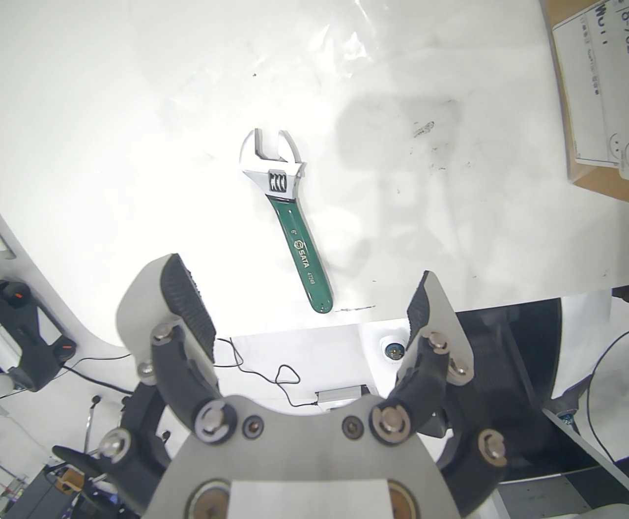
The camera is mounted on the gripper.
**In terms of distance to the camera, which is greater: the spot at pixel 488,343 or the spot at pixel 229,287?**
the spot at pixel 488,343

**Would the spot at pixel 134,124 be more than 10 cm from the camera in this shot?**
yes

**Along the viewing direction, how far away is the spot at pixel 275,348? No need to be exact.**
114 cm

